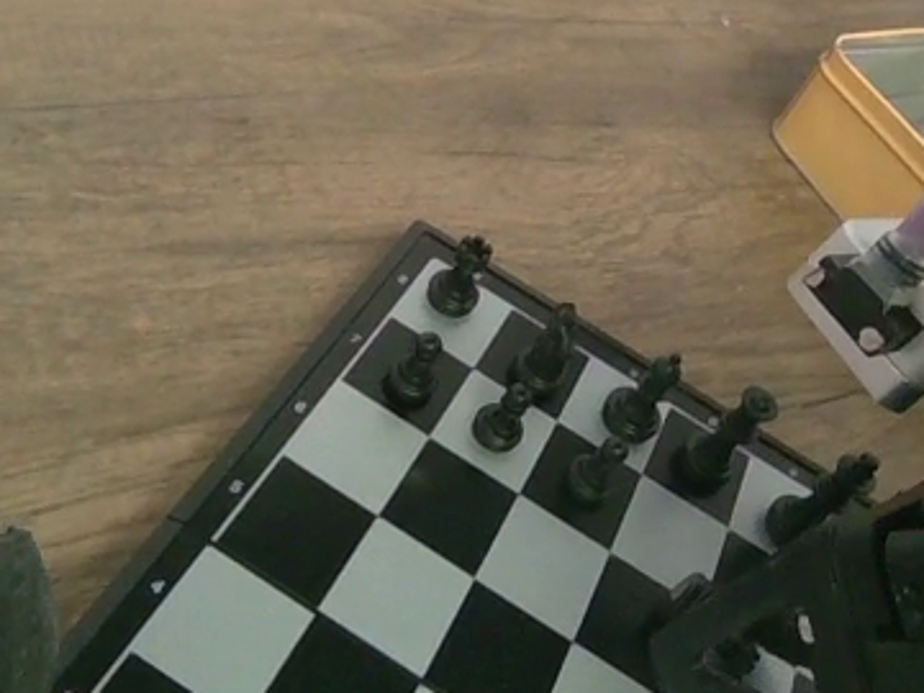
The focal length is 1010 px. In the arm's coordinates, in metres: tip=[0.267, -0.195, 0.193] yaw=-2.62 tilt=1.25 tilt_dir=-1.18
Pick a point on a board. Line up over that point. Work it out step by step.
Board: at (381, 624)
Going straight down, the gripper lands: below the image
Error right in the image ≈ 0.029 m
Error up in the image ≈ 0.069 m
Image right, in the arm's axes = (cos(yaw), sin(yaw)) = (cos(-2.62), sin(-2.62)) = (-0.867, -0.498)
Image up, in the arm's axes = (-sin(yaw), cos(yaw)) = (0.498, -0.867)
Move = error right × image right + error up × image up = 0.029 × (-0.867, -0.498) + 0.069 × (0.498, -0.867) = (0.009, -0.074) m
Target = tip + move = (0.267, -0.195) + (0.009, -0.074) = (0.276, -0.269) m
Length of the move = √(0.009² + (-0.074)²) = 0.075 m
Lined up to begin with (within 0.02 m)? 0.075 ≥ 0.02, so no
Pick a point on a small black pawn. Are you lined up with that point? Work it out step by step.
Small black pawn: at (455, 291)
Going straight down, the gripper lands: below the image
Error right in the image ≈ 0.043 m
Error up in the image ≈ 0.178 m
Image right, in the arm's axes = (cos(yaw), sin(yaw)) = (cos(-2.62), sin(-2.62)) = (-0.867, -0.498)
Image up, in the arm's axes = (-sin(yaw), cos(yaw)) = (0.498, -0.867)
Move = error right × image right + error up × image up = 0.043 × (-0.867, -0.498) + 0.178 × (0.498, -0.867) = (0.051, -0.176) m
Target = tip + move = (0.267, -0.195) + (0.051, -0.176) = (0.318, -0.371) m
Length of the move = √(0.051² + (-0.176)²) = 0.183 m
Lined up (within 0.02 m)? 0.183 ≥ 0.02, so no
